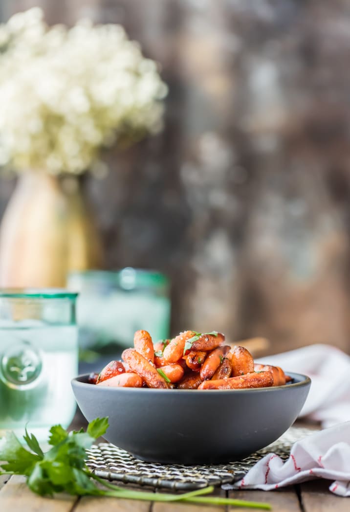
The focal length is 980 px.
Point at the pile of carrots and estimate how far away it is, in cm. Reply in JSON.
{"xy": [187, 364], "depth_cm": 70.9}
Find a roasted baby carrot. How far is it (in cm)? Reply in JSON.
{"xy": [240, 382], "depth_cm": 69.0}
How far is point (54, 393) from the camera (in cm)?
81.1
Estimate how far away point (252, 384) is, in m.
0.693
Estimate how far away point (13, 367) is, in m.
0.800
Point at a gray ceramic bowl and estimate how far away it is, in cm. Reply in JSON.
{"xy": [192, 419], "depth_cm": 67.0}
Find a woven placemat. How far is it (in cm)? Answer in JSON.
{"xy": [182, 474], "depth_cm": 67.3}
